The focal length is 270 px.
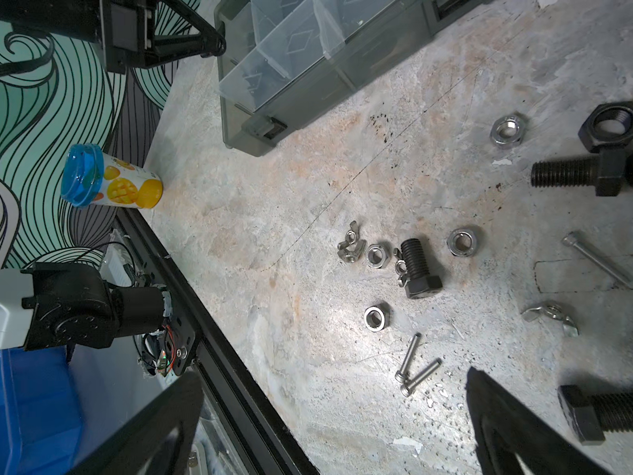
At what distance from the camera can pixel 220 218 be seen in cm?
38.1

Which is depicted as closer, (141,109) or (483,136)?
(483,136)

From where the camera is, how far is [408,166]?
0.740 ft

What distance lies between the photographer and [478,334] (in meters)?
0.181

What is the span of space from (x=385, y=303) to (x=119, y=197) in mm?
463

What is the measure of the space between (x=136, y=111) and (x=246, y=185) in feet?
1.284

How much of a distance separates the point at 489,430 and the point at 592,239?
0.465 ft

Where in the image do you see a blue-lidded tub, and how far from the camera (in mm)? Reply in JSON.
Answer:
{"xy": [109, 181], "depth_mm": 428}

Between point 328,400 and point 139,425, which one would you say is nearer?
point 139,425

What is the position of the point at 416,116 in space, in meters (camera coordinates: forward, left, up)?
(0.226, -0.087, 0.097)

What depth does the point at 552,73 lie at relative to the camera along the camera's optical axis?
0.566ft

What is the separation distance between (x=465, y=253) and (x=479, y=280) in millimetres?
20

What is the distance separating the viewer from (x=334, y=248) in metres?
0.260

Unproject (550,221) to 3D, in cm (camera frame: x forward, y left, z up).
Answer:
(16.5, -15.0, 0.9)

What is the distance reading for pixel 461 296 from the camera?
0.623 ft

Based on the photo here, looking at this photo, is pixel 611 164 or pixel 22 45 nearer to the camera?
pixel 611 164

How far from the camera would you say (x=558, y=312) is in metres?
0.152

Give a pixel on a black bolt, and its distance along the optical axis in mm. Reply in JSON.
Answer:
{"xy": [419, 265], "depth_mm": 196}

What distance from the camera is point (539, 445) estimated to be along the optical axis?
0.207 feet
